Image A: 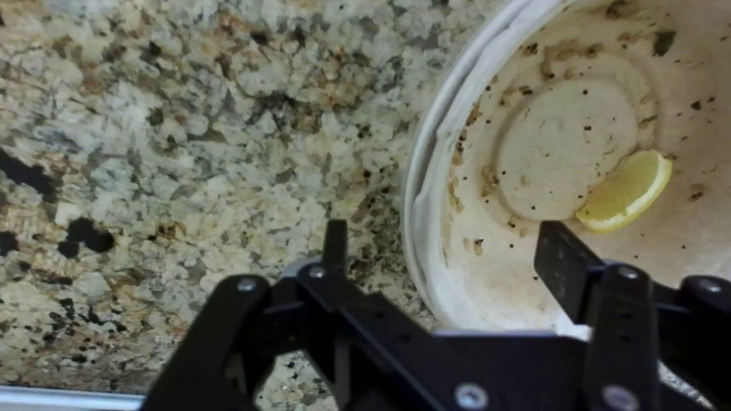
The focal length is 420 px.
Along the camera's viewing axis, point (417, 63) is 21 cm out.
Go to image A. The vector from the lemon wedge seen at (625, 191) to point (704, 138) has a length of 5 cm.
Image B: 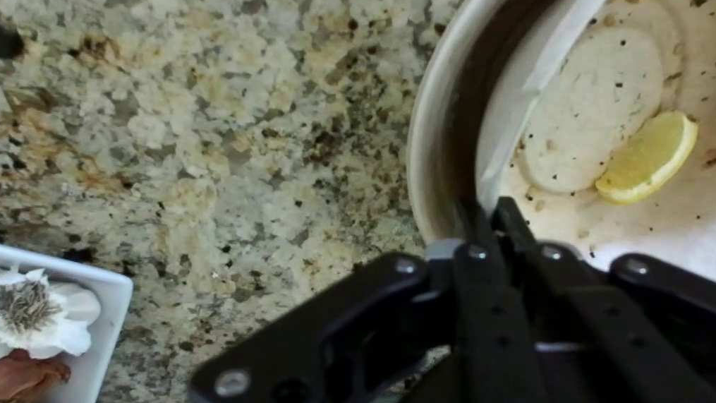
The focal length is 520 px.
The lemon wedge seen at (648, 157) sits 25 cm from the camera.
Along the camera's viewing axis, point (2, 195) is 27 cm out.
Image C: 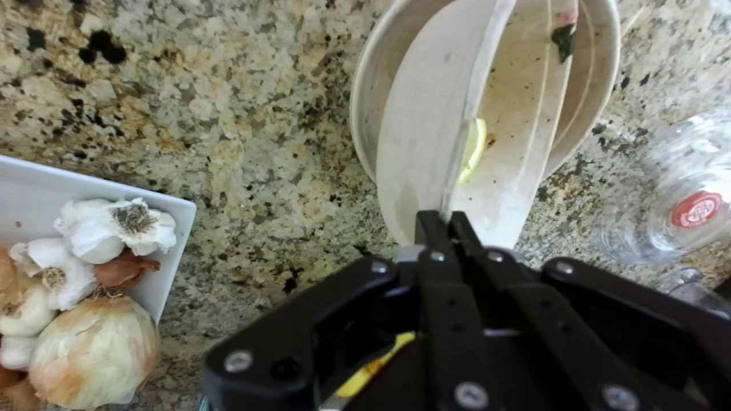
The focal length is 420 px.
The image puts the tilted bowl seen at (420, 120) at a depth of 18 cm.
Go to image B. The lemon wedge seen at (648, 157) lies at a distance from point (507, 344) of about 21 cm.
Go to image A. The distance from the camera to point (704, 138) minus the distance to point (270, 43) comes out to 3 cm.
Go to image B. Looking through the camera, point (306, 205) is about 29 cm away.
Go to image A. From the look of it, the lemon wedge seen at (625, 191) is 23 cm from the camera.
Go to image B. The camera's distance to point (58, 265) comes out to 26 cm.
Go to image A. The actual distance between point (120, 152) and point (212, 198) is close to 5 cm.
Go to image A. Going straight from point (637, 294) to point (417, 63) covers 15 cm.
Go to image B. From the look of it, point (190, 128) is 26 cm from the camera.
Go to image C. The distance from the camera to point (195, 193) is 36 cm.
